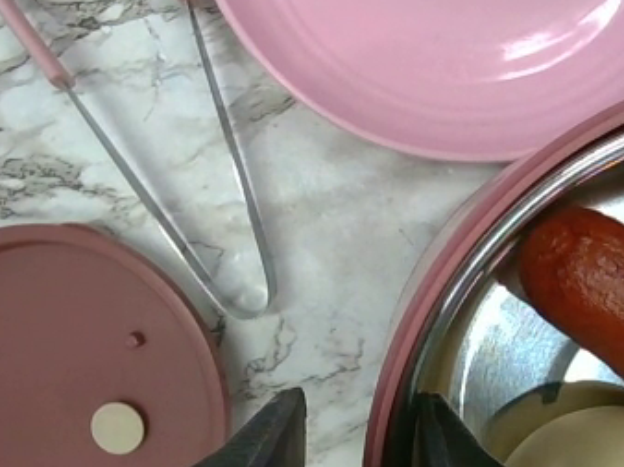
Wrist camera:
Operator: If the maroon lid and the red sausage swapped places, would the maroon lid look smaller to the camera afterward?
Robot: no
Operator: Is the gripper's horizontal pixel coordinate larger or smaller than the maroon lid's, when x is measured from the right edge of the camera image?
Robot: smaller
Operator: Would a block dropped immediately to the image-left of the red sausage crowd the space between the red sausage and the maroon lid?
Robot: yes
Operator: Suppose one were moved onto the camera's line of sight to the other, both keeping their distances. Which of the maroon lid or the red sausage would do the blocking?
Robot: the red sausage
